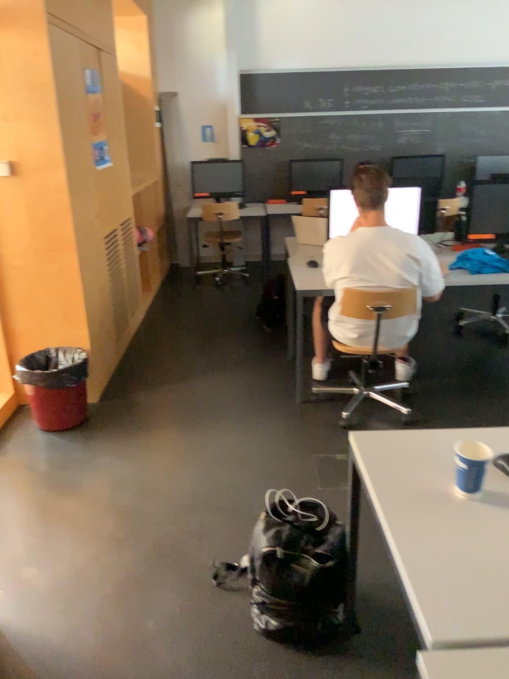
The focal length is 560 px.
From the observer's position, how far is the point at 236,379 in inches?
144

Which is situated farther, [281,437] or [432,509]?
[281,437]

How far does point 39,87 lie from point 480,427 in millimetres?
2802

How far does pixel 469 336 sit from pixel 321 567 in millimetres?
2826

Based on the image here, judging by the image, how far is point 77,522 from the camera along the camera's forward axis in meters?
2.37

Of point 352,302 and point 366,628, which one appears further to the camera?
point 352,302

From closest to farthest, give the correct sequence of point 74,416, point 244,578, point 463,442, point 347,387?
point 463,442, point 244,578, point 74,416, point 347,387

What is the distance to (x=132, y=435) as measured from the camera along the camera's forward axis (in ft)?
9.98

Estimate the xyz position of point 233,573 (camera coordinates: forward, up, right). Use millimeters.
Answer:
(2016, -859, -72)

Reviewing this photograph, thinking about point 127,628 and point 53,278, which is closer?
point 127,628

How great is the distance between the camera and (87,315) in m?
3.29

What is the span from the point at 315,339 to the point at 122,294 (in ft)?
5.11

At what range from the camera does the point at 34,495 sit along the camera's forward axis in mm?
2545

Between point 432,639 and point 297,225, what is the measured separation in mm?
3349

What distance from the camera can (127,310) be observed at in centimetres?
443

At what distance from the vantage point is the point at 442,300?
4.28 meters

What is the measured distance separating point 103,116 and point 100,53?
1.25 feet

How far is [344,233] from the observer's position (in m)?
2.94

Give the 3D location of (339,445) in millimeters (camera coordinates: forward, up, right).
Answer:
(2922, -587, 445)

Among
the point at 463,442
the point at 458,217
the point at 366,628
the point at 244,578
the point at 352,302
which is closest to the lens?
the point at 463,442

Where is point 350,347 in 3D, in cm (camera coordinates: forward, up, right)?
(299, -8, 51)

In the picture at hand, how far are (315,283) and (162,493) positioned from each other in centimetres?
134

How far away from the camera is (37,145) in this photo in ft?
9.77
